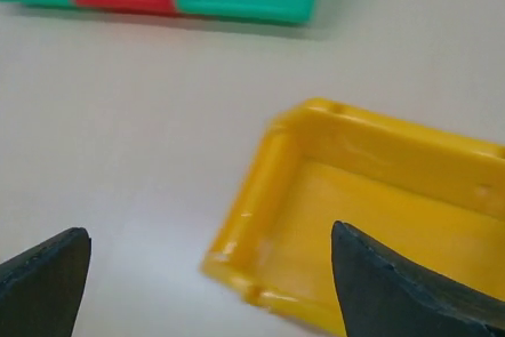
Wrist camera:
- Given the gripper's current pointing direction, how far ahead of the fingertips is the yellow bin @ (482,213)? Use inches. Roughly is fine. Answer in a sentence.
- Along the tool axis, the yellow bin @ (482,213) sits beyond the tool tip by 3 in.
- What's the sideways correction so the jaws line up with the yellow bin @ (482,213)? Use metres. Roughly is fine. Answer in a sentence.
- Relative to the jaws, the side-to-side position of the yellow bin @ (482,213) is 0.17 m right.
